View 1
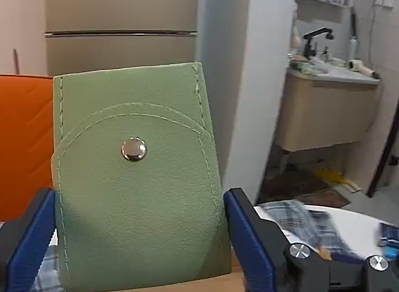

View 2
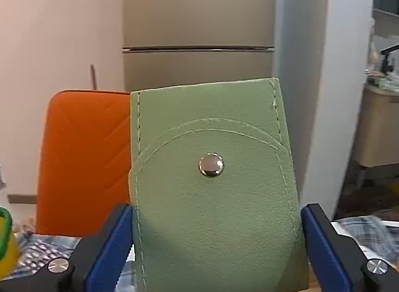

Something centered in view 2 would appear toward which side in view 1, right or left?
Left.
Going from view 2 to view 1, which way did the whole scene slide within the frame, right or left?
Left.
